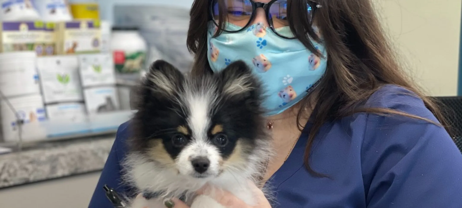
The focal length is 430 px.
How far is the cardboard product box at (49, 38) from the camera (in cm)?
245.1
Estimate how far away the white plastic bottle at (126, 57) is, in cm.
284.0
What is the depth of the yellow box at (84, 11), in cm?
269.9
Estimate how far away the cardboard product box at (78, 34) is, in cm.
251.2
